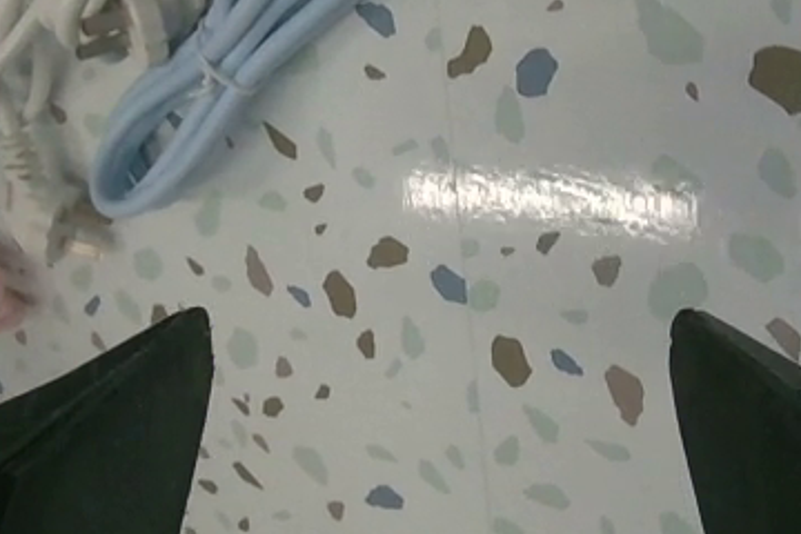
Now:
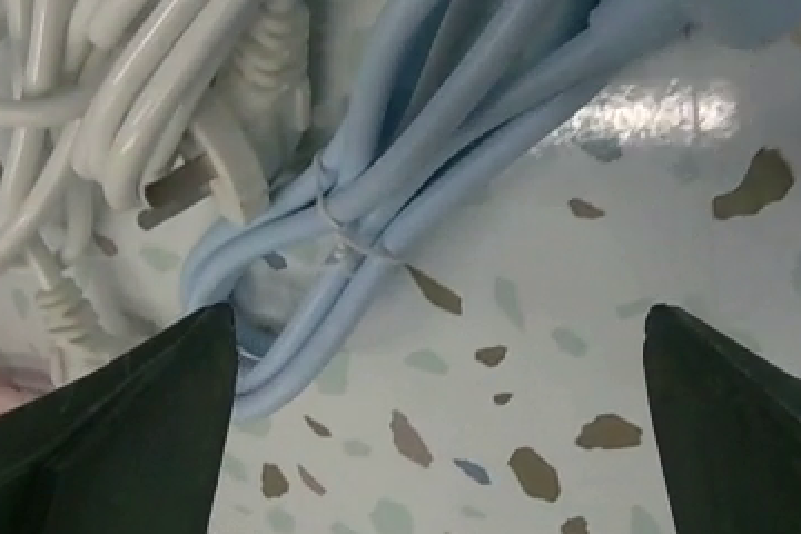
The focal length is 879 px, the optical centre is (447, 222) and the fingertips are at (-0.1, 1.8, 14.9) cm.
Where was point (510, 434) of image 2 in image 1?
[325, 260]
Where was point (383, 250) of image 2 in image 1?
[236, 82]
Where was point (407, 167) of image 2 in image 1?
[250, 14]
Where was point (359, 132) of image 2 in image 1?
out of view
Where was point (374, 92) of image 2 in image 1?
out of view
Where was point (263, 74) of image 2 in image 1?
out of view
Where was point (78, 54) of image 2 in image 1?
out of view
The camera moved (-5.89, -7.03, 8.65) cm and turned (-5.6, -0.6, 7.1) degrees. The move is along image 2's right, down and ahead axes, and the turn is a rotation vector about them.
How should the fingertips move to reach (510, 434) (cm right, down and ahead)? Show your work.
Same point in image 1: (325, 260)
Lens distortion: small
Without the rotation = (325, 260) rotated by (5.6, 0.6, -7.1) degrees = (335, 188)
Shift in y = 188 - 434 = -246 px
Pixels from centre = 188 - 222 = -34 px
Depth = (focal length * move down - pixels from centre * move ahead) / shift = (879 * (-7.03) - (-34) * 8.65) / (-246) = (-6179.37 - (-294.1)) / (-246) = -5885.27 / (-246) = 23.9 cm
Right of the camera = (x - centre x) * depth / focal length = (510 - 447) * 23.9 / 879 = 1.7 cm
Down from the camera = (y - centre y) * depth / focal length = (434 - 222) * 23.9 / 879 = 5.8 cm
Offset = (right, down, depth) - fingertips = (1.7, 5.8, 23.9) - (-0.1, 1.8, 14.9) = (1.8, 4.0, 9.0) cm
Would the fingertips close on that exact spot? no
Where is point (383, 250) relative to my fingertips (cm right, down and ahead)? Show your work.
Same point in image 1: (236, 82)
Lens distortion: small
Without the rotation = (236, 82) rotated by (5.6, 0.6, -7.1) degrees = (220, 20)
Shift in y = 20 - 250 = -230 px
Pixels from centre = 20 - 222 = -202 px
Depth = (focal length * move down - pixels from centre * move ahead) / shift = (879 * (-7.03) - (-202) * 8.65) / (-230) = (-6179.37 - (-1747.3)) / (-230) = -4432.07 / (-230) = 19.3 cm
Right of the camera = (x - centre x) * depth / focal length = (383 - 447) * 19.3 / 879 = -1.4 cm
Down from the camera = (y - centre y) * depth / focal length = (250 - 222) * 19.3 / 879 = 0.6 cm
Offset = (right, down, depth) - fingertips = (-1.4, 0.6, 19.3) - (-0.1, 1.8, 14.9) = (-1.3, -1.2, 4.4) cm
Would the fingertips close on that exact spot? no
